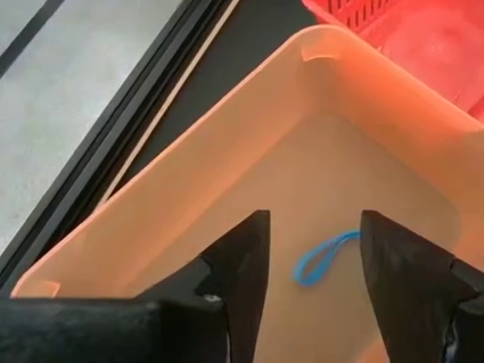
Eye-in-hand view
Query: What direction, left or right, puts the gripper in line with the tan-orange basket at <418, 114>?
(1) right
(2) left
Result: 1
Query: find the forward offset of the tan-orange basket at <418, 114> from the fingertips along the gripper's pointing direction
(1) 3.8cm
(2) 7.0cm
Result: 2
